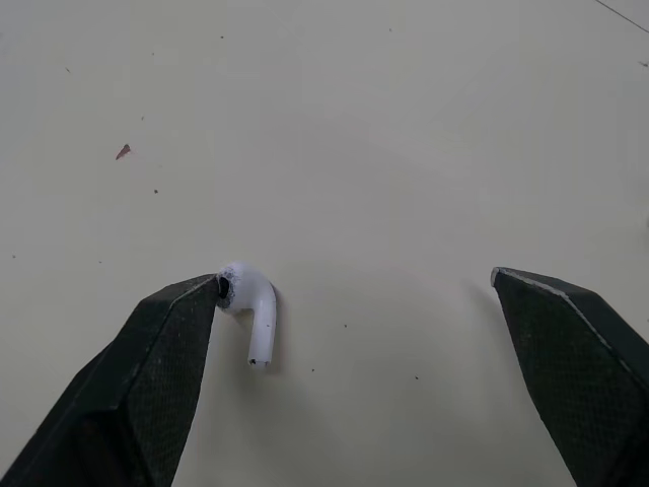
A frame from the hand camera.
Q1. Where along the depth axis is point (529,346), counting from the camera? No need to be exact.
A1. Roughly 0.08 meters.

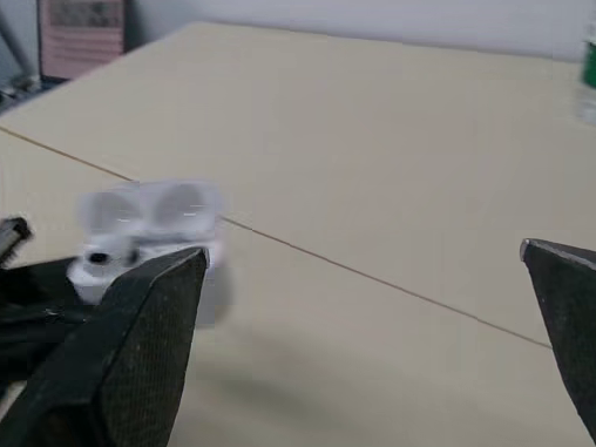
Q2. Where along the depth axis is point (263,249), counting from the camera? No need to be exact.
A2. Roughly 0.36 meters.

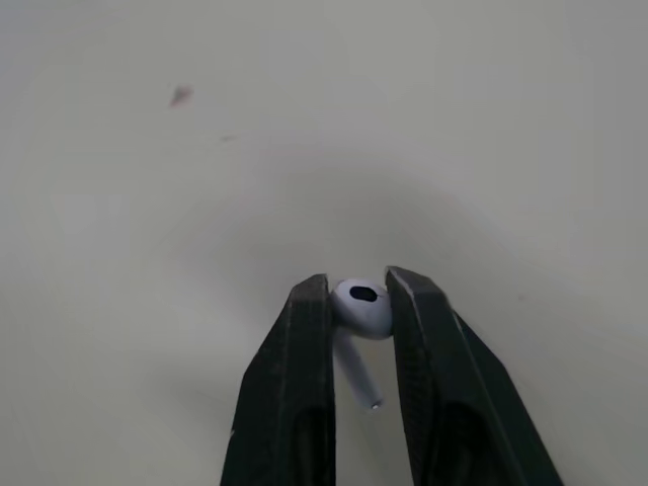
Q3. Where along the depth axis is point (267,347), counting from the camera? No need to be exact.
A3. Roughly 0.07 meters.

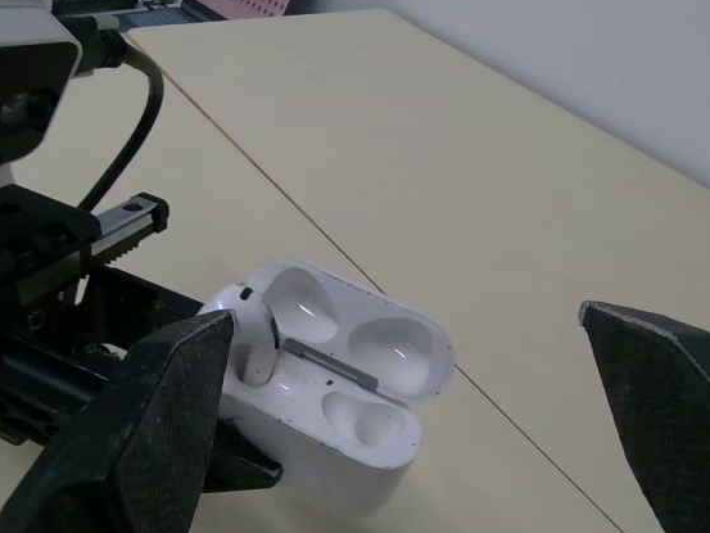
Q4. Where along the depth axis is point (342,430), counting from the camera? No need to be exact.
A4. Roughly 0.11 meters.

